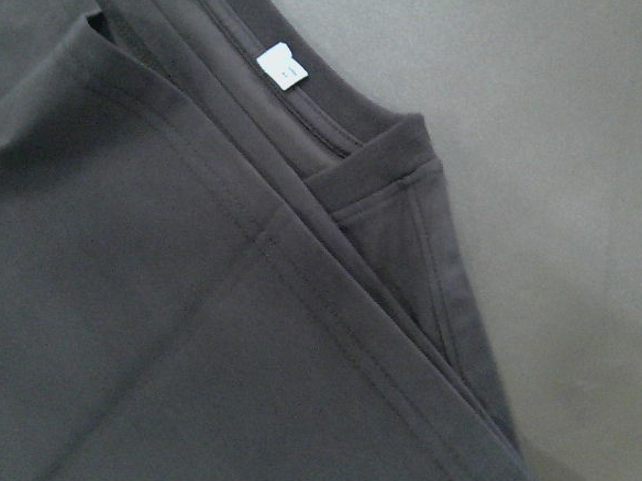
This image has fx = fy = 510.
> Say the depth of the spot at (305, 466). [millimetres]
184
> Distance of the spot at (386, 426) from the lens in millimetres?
179
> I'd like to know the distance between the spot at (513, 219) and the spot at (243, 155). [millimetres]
105
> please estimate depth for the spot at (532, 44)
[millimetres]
184
